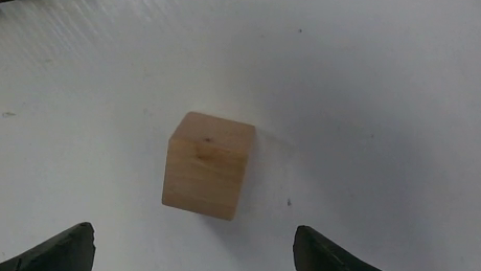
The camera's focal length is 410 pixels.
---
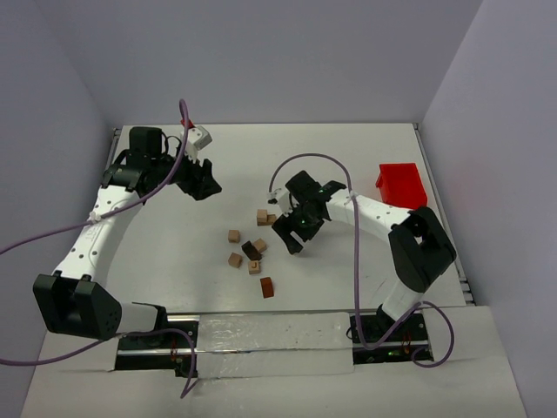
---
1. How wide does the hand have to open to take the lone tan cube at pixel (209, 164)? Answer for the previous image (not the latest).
about 30 millimeters
